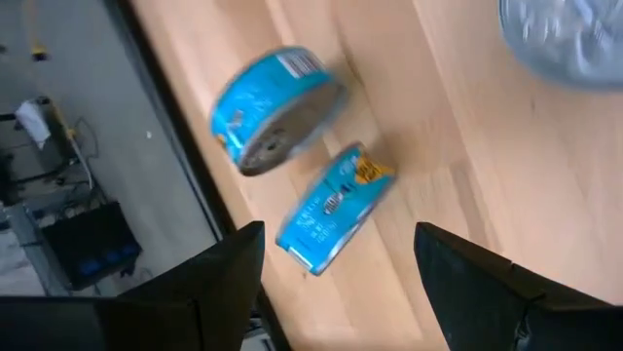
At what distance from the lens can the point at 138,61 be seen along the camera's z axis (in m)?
0.30

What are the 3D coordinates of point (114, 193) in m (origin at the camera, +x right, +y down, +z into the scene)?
(-1.511, 0.111, 2.365)

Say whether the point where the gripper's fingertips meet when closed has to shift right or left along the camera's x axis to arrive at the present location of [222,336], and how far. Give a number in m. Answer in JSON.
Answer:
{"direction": "left", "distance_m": 0.029}

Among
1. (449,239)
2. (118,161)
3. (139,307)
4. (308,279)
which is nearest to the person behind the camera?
(139,307)

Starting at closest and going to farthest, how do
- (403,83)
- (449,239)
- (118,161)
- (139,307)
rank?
1. (139,307)
2. (449,239)
3. (403,83)
4. (118,161)

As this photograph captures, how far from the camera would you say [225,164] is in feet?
0.98

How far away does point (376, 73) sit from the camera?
19.7cm

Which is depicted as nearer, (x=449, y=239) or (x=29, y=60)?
(x=449, y=239)

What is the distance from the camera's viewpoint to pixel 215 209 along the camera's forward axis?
320 mm

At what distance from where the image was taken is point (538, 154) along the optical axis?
0.17 meters

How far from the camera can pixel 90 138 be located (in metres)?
2.29

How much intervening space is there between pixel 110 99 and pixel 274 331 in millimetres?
2144

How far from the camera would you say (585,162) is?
15.8cm

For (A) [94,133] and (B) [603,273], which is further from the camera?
(A) [94,133]

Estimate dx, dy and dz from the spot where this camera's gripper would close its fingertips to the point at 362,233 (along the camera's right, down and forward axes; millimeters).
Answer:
(27, 23, 134)

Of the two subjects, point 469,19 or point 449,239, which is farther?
point 469,19

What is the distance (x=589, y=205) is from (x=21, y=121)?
350.2 cm

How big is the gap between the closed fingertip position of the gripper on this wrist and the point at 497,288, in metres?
0.05

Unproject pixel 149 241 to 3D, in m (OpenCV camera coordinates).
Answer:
(-1.221, 0.462, 2.324)

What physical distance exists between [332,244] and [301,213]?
2.3cm

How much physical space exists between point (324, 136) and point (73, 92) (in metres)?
2.65

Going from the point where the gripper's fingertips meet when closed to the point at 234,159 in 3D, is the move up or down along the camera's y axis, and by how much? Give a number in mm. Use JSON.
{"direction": "up", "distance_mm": 30}

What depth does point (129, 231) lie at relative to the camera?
8.185ft

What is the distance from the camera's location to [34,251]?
2.21 m

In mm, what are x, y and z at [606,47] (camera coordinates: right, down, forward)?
(109, -49, 117)

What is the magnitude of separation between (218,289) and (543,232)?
7.46 inches

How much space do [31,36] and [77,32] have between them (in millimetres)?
662
